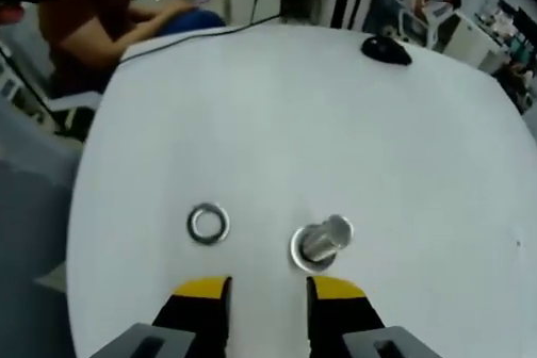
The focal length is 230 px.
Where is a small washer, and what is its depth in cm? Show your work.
Location: (205, 208)
Edge pixels: (186, 223), (229, 223)
Size in the image = 229 - 186 = 43 px
True size: about 3.6 cm
Distance = focal length * true size / size in the image = 230 * 3.6 / 43 = 19.3 cm
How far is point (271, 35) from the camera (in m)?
0.330
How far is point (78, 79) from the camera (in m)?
0.412
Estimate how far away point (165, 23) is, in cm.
46.5
